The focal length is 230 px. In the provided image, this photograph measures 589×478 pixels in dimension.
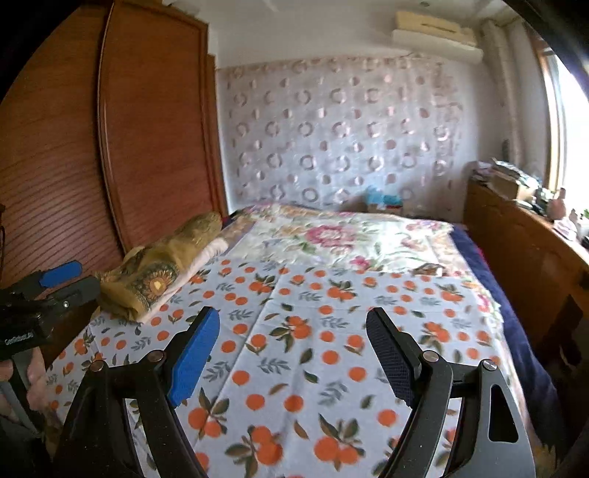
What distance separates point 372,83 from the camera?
150.1cm

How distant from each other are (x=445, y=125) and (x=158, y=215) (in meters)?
2.274

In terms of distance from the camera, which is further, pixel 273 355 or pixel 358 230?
pixel 358 230

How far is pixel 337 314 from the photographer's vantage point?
1.266ft

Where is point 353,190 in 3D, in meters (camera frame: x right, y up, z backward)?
(0.560, 0.572, -2.029)

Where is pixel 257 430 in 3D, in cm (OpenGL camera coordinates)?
(-4.3, -21.5, -21.3)

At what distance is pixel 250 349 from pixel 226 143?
7.477 feet

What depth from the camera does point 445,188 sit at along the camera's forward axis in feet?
5.746

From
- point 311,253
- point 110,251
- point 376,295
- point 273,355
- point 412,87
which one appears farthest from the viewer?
point 412,87

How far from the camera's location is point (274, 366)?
0.302m

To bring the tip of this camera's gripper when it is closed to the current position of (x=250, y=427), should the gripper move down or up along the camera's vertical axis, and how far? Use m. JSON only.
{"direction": "down", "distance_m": 0.178}

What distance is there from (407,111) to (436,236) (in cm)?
119.9

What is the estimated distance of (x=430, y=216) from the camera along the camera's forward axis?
6.271 ft

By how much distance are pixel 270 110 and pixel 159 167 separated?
1408 millimetres

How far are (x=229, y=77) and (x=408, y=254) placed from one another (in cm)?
225.5

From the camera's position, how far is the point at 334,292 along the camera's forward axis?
17.16 inches

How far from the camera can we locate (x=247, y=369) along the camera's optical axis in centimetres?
29.6

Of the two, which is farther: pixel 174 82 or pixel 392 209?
pixel 392 209

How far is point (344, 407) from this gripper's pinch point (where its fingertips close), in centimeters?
20.1

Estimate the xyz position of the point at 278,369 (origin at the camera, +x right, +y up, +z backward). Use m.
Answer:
(-0.020, -0.166, -0.296)

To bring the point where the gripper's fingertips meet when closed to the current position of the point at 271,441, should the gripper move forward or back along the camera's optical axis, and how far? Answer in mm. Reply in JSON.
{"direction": "forward", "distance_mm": 70}

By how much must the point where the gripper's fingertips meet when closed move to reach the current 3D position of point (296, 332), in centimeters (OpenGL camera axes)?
(0.4, -9.3, -22.5)

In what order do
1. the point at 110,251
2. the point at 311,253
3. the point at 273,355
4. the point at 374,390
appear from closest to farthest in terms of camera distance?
the point at 374,390
the point at 273,355
the point at 110,251
the point at 311,253

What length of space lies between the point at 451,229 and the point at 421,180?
2.582ft

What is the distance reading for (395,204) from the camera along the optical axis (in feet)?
5.968

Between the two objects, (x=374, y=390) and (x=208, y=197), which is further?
(x=208, y=197)

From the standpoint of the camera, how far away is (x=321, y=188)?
2100mm
